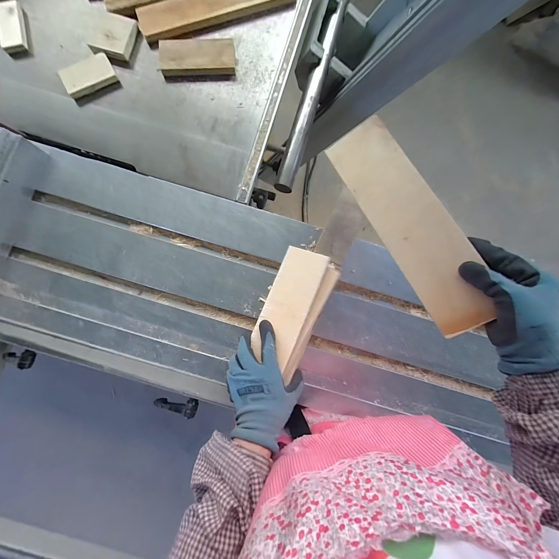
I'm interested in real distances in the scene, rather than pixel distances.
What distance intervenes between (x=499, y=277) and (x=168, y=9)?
714mm

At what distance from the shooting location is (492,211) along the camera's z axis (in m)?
1.39

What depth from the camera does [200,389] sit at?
1.453 feet

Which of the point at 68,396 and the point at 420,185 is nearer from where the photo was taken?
the point at 420,185

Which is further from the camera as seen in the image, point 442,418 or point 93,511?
point 93,511

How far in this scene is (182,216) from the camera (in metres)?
0.47

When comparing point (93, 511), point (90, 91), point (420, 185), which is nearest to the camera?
point (420, 185)

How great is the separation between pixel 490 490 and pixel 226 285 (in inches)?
15.81

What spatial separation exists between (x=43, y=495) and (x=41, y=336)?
1.22 metres

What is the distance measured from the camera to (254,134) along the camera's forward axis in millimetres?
482

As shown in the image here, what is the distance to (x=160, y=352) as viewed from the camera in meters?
0.44

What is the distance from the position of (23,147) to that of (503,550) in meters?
0.74

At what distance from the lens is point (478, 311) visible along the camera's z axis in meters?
0.30

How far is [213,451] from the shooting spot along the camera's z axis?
1.047 feet

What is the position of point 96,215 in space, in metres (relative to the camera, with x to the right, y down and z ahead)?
(-0.344, -0.121, 0.476)

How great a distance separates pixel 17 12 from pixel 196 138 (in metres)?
0.41

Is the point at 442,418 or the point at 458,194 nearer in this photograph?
the point at 442,418

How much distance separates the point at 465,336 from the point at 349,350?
8.42 inches

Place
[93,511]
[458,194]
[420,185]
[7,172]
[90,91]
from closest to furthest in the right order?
1. [420,185]
2. [7,172]
3. [90,91]
4. [93,511]
5. [458,194]

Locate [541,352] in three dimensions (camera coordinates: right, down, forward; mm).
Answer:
(261, 72, 252)

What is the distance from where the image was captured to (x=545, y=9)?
118.5cm

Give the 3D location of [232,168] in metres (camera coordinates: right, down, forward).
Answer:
(-0.087, -0.208, 0.474)

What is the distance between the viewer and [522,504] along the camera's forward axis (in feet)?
0.59
